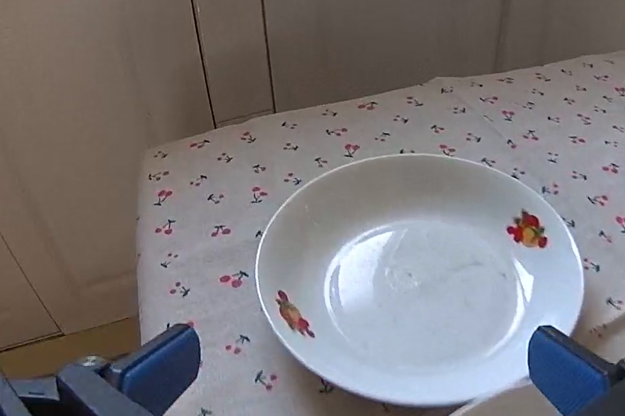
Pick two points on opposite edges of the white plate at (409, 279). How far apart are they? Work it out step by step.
True size ≈ 17.7 cm
Edges: (256, 280), (582, 280)
Apparent size = 582 - 256 = 326 px
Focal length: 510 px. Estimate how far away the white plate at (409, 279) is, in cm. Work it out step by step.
Depth = focal length × true size / apparent size = 510 × 17.7 / 326 = 27.7 cm
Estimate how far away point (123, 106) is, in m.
0.603
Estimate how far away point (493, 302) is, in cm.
28.8
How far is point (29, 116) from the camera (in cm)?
54.9
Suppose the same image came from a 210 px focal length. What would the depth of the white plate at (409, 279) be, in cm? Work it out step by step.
Depth = focal length × true size / apparent size = 210 × 17.7 / 326 = 11.4 cm
